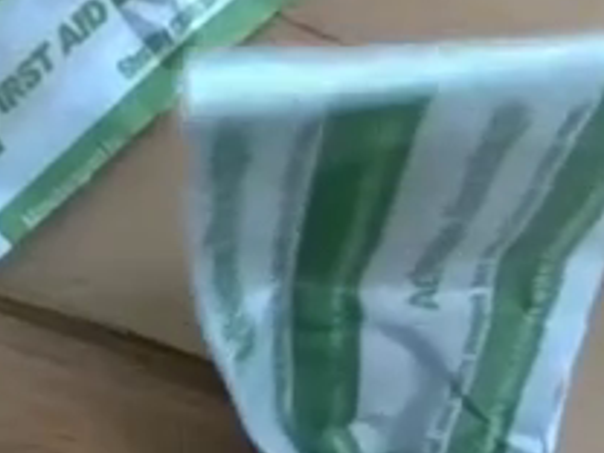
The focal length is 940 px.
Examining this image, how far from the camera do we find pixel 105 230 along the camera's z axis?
78 mm

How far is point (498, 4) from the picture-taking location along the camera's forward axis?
0.075m

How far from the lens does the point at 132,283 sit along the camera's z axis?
80 millimetres

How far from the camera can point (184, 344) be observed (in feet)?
0.274

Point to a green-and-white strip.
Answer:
(437, 251)

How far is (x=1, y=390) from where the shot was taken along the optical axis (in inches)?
3.15

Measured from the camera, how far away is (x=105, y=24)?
7.2cm

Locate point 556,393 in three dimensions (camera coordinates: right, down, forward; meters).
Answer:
(0.026, 0.017, 0.094)

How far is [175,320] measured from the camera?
0.083 meters

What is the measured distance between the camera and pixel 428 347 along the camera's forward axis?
0.313 feet
